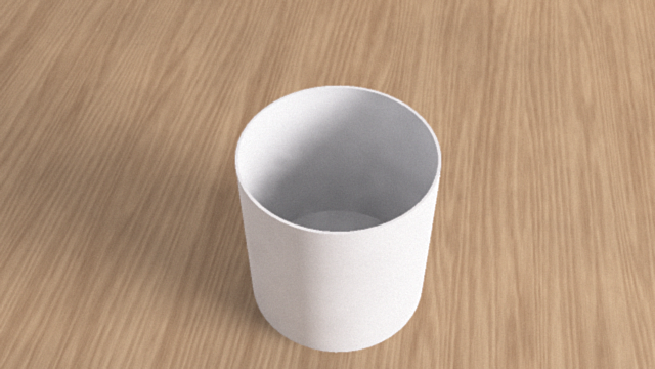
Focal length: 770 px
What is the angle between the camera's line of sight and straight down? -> approx. 42 deg
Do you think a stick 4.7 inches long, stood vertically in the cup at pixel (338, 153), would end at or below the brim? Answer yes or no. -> no
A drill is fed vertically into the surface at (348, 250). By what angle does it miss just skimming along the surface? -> approx. 0 deg
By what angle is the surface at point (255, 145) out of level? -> approx. 90 deg
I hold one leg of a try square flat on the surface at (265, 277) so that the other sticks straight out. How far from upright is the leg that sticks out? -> approx. 90 deg
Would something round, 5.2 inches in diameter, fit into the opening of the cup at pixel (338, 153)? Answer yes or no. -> no
